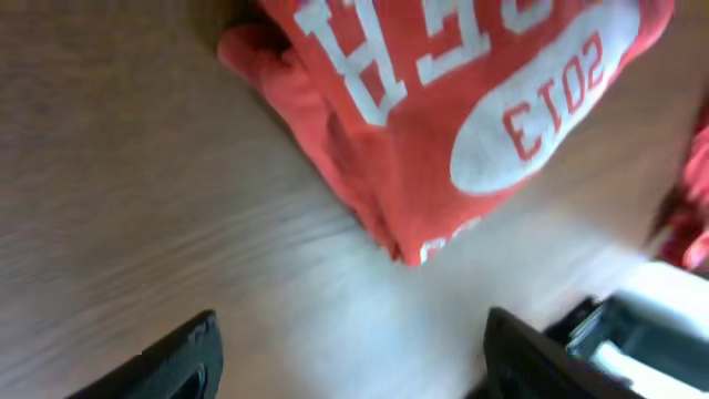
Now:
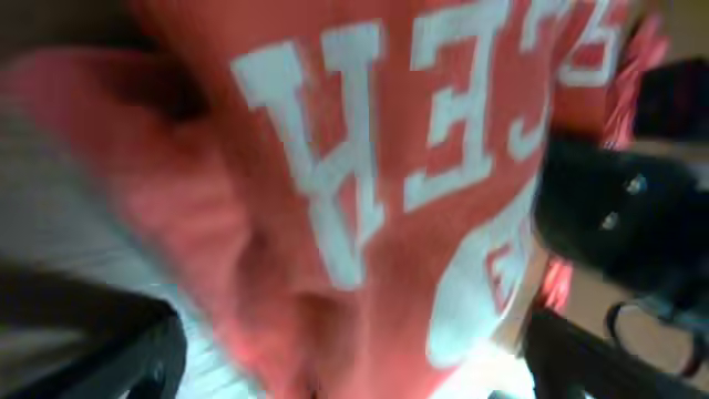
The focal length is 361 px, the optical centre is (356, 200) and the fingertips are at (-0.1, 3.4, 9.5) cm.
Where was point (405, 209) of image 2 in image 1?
[421, 81]
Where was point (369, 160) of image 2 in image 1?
[385, 52]
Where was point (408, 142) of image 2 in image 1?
[412, 36]
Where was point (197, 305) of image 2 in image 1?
[308, 157]
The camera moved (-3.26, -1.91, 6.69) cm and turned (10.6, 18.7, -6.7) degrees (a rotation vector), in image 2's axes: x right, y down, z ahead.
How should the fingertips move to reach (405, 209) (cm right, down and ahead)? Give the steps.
Match in image 1: (421, 81)
Lens distortion: small
Corrected for the turn = (421, 81) rotated by (-10.6, -18.7, 6.7) degrees = (311, 154)
Shift in x = 311 - 405 = -94 px
Pixels from centre = 311 - 356 = -45 px
Depth = (focal length × move right - pixels from centre × move ahead) / shift = (361 × (-3.26) - (-45) × 6.69) / (-94) = (-1176.86 - (-301.05)) / (-94) = -875.81 / (-94) = 9.3 cm
Right of the camera = (x - centre x) × depth / focal length = (405 - 356) × 9.3 / 361 = 1.3 cm
Down from the camera = (y - centre y) × depth / focal length = (209 - 200) × 9.3 / 361 = 0.2 cm
From the fingertips = (right, down, depth) - fingertips = (1.3, 0.2, 9.3) - (-0.1, 3.4, 9.5) = (1.4, -3.2, -0.2) cm
Between the fingers? no
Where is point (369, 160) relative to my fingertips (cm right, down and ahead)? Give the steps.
Match in image 1: (385, 52)
Lens distortion: small
Corrected for the turn = (385, 52) rotated by (-10.6, -18.7, 6.7) degrees = (280, 121)
Shift in x = 280 - 369 = -89 px
Pixels from centre = 280 - 356 = -76 px
Depth = (focal length × move right - pixels from centre × move ahead) / shift = (361 × (-3.26) - (-76) × 6.69) / (-89) = (-1176.86 - (-508.44)) / (-89) = -668.42 / (-89) = 7.5 cm
Right of the camera = (x - centre x) × depth / focal length = (369 - 356) × 7.5 / 361 = 0.3 cm
Down from the camera = (y - centre y) × depth / focal length = (160 - 200) × 7.5 / 361 = -0.8 cm
From the fingertips = (right, down, depth) - fingertips = (0.3, -0.8, 7.5) - (-0.1, 3.4, 9.5) = (0.4, -4.2, -2.0) cm
Between the fingers? no
